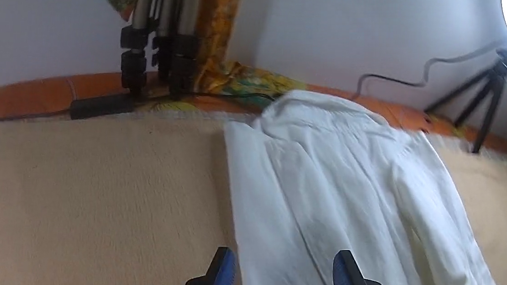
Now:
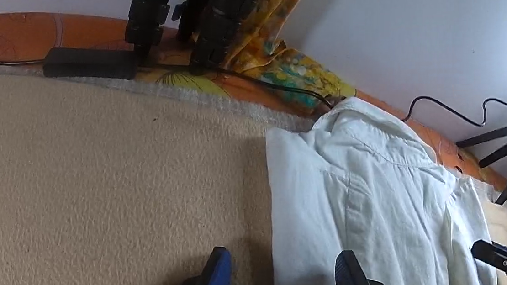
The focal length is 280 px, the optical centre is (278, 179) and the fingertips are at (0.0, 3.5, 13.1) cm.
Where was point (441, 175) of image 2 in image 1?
[390, 134]
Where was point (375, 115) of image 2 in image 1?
[313, 99]
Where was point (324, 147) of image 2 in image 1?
[268, 128]
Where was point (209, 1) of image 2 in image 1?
[172, 48]
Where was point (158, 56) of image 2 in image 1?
[148, 93]
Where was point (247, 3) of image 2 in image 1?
[195, 44]
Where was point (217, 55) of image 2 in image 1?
[186, 83]
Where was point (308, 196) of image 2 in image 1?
[252, 159]
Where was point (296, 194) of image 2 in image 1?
[243, 160]
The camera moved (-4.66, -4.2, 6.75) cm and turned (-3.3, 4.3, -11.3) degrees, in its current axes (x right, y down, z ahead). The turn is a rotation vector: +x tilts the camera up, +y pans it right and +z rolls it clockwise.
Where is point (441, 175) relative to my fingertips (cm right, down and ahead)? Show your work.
In image 1: (390, 134)
Lens distortion: too large to triangulate
Depth ≈ 25.3 cm
Right of the camera ≈ 16.8 cm
Down from the camera ≈ -0.4 cm
From the fingertips = (right, down, depth) − fingertips = (16.8, -0.4, 25.3) − (0.0, 3.5, 13.1) = (16.8, -3.9, 12.2) cm
If I closed now, would that point be between the fingertips? no
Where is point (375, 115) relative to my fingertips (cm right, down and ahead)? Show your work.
In image 1: (313, 99)
Lens distortion: small
With the camera's turn undone = (313, 99) rotated by (3.3, -4.3, 11.3) degrees = (309, 89)
Parallax in x = 309 − 375 = -66 px
Pixels from centre = 309 − 278 = 31 px
Depth = (focal length × move right − pixels from centre × move ahead) ÷ parallax = (280 × (-4.66) − 31 × 6.75) ÷ (-66) = (-1304.8 − 209.25) ÷ (-66) = -1514.05 ÷ (-66) = 22.9 cm
Right of the camera ≈ 8.4 cm
Down from the camera ≈ -5.5 cm
From the fingertips = (right, down, depth) − fingertips = (8.4, -5.5, 22.9) − (0.0, 3.5, 13.1) = (8.4, -9.0, 9.8) cm
If I closed now, would that point be between the fingertips? no
